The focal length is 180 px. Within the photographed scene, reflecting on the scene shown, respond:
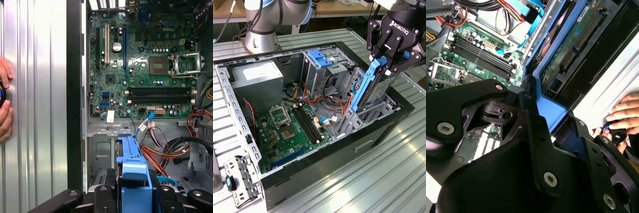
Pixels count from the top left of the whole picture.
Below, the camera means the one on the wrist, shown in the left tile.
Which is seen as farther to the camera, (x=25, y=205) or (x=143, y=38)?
(x=25, y=205)

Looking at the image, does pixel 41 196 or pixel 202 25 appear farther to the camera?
pixel 41 196

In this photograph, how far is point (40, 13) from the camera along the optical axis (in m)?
0.437

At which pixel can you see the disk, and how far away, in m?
[132,162], 0.129 m

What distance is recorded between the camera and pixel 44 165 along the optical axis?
17.06 inches

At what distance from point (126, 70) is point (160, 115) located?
12.9cm

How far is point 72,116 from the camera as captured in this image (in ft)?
0.822

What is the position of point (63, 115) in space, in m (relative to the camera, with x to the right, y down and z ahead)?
(-0.101, 0.022, 0.431)

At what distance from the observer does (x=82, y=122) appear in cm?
25.6

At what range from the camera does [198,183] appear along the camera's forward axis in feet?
1.223

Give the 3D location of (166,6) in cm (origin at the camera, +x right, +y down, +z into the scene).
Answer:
(11.3, -18.9, 32.4)

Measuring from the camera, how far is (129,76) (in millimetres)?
399

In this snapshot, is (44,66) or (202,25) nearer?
(202,25)

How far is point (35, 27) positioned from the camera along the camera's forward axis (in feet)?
1.437

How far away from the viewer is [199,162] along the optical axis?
0.343 metres

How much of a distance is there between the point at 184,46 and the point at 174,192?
371 mm

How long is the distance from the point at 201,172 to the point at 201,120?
11.4 cm

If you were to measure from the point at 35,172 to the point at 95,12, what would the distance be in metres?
0.405
